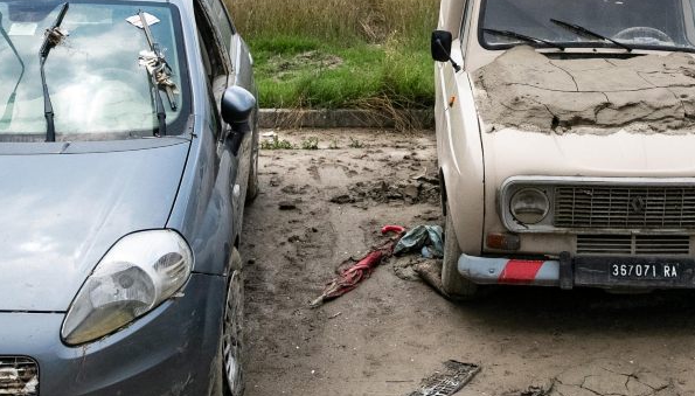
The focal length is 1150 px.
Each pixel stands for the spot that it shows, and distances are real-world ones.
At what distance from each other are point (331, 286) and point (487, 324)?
3.04 feet

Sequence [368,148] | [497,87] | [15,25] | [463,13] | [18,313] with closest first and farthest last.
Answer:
[18,313], [15,25], [497,87], [463,13], [368,148]

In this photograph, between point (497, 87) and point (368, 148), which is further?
point (368, 148)

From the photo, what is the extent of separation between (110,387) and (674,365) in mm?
2734

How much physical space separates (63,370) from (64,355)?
0.16 feet

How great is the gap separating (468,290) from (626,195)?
0.99 m

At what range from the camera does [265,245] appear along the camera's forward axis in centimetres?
698

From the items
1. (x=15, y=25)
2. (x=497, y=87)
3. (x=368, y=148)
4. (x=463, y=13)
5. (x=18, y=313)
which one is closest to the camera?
(x=18, y=313)

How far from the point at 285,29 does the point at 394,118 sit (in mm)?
4148

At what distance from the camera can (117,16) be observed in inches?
213

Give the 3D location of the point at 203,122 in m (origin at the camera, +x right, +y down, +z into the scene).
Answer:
(-0.63, -0.33, 5.01)

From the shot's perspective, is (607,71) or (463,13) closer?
(607,71)

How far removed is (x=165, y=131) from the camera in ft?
15.9

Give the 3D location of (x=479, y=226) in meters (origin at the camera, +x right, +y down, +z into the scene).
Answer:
(0.63, 0.13, 5.55)

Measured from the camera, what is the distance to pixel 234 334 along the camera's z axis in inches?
186

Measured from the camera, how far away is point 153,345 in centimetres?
393

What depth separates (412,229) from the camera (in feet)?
23.1

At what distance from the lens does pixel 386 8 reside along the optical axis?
13946mm

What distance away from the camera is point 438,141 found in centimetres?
709

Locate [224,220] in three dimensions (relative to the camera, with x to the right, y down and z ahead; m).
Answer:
(-0.50, 0.09, 4.74)

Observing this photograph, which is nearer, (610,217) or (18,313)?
(18,313)

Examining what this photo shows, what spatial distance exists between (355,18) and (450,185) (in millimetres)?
8335

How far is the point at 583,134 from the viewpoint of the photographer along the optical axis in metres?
5.68
